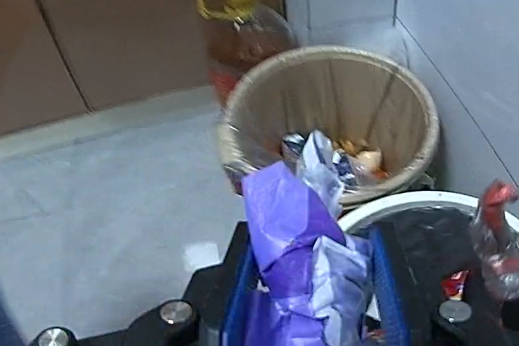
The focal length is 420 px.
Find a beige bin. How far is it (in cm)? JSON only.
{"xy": [339, 91], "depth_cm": 65.5}
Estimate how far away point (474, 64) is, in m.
0.451
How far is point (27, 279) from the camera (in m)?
0.627
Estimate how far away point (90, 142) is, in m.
0.868
